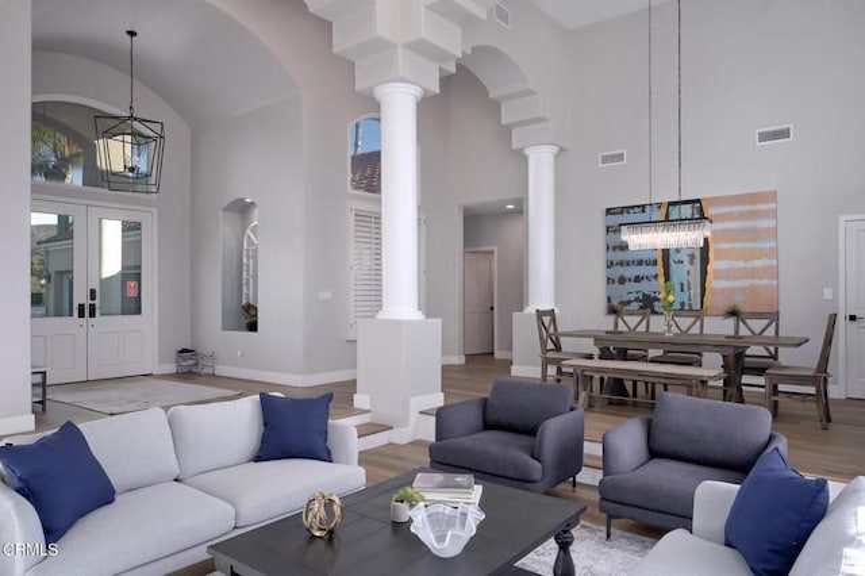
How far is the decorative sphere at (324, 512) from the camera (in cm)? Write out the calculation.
Endpoints: (322, 492), (322, 538)
Actual size ≈ 18.4 cm
Apparent size = 538 - 492 = 46 px
Focal length ≈ 580 px
Depth = focal length × actual size / apparent size = 580 × 18.4 / 46 = 232.0 cm
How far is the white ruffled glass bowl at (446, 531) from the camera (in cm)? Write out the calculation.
Endpoints: (409, 517), (484, 517)
Actual size ≈ 27.8 cm
Apparent size = 484 - 409 = 75 px
Depth = focal length × actual size / apparent size = 580 × 27.8 / 75 = 215.0 cm
